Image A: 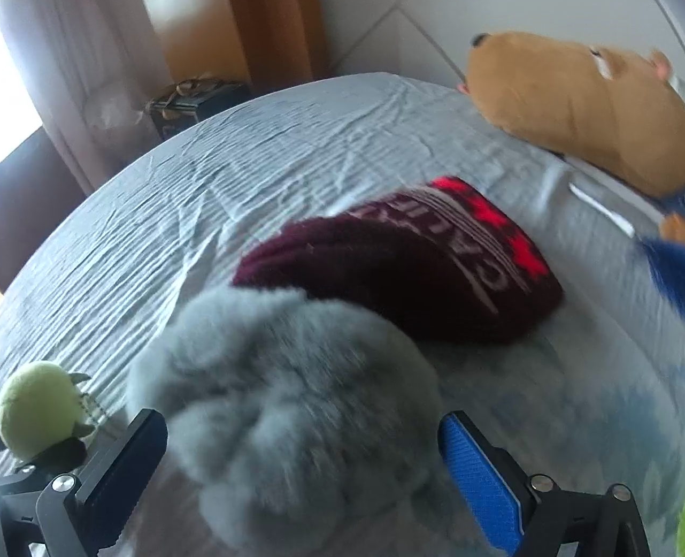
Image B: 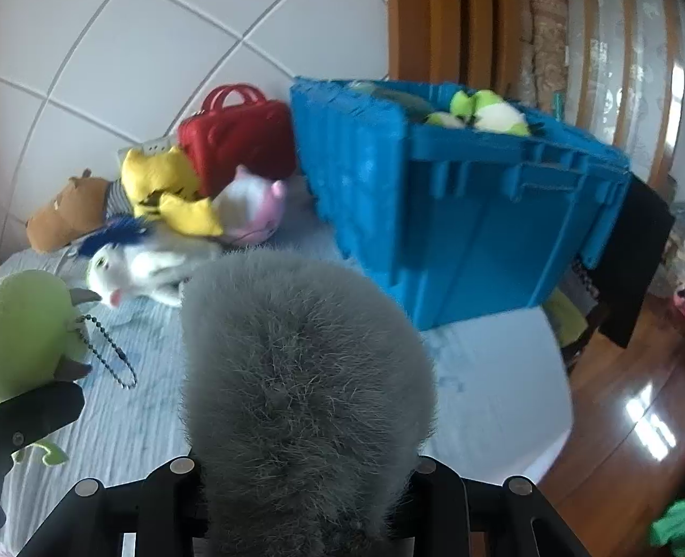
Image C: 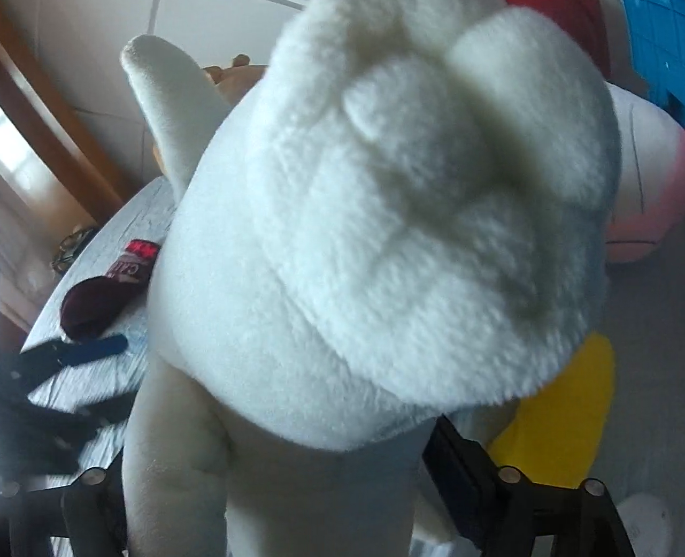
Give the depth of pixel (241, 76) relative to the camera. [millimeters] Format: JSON {"estimate_mm": 361}
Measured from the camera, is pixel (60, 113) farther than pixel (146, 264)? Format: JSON {"estimate": true}
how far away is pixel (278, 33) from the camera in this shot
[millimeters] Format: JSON {"estimate_mm": 452}
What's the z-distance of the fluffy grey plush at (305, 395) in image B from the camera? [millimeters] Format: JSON {"estimate_mm": 77}
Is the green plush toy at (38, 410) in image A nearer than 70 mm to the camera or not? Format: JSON {"estimate": false}
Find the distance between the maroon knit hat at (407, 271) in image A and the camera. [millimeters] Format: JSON {"estimate_mm": 146}
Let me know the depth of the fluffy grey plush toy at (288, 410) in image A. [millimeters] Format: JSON {"estimate_mm": 104}
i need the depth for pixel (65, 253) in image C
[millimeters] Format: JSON {"estimate_mm": 718}
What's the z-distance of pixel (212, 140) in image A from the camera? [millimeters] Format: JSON {"estimate_mm": 376}
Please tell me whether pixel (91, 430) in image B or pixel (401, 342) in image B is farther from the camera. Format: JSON {"estimate": "pixel (91, 430) in image B"}
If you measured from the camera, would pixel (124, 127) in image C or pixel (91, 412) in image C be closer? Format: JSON {"estimate": "pixel (91, 412) in image C"}
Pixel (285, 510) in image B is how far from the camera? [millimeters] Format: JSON {"estimate_mm": 62}
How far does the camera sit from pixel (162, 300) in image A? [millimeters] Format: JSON {"estimate_mm": 220}
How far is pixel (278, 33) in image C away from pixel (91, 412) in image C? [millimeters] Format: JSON {"estimate_mm": 603}
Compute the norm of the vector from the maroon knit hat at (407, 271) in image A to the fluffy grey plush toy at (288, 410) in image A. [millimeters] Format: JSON {"estimate_mm": 79}
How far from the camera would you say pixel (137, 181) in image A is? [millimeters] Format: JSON {"estimate_mm": 340}
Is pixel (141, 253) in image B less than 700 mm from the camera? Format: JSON {"estimate": true}
